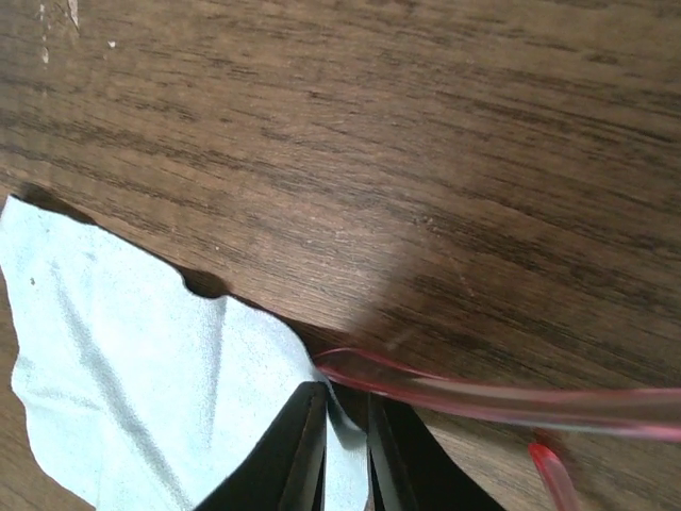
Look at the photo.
<question>How far is the surface at 281,38 from me, looking through this camera?</question>
<answer>Around 8.1 cm</answer>
<question>Of the surface at 120,419 and the surface at 70,40, which has the smaller depth?</question>
<answer>The surface at 70,40</answer>
<question>What depth does the camera see the surface at 326,384 at?</question>
<answer>Around 10.0 cm</answer>
<question>Let me know the depth of the surface at 372,237.</question>
<answer>Around 8.7 cm</answer>
